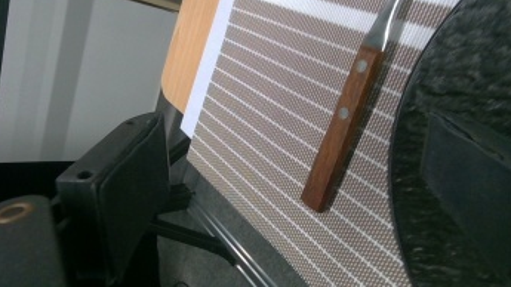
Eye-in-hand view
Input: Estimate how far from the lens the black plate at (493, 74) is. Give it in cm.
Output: Its depth is about 12.4 cm.
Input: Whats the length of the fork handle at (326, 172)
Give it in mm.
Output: Approximately 98 mm.
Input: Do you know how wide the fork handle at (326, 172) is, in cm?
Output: Around 1.4 cm across.
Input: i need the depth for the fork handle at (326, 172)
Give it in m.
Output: 0.183 m.
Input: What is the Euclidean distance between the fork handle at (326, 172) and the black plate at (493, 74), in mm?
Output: I'd say 94 mm.
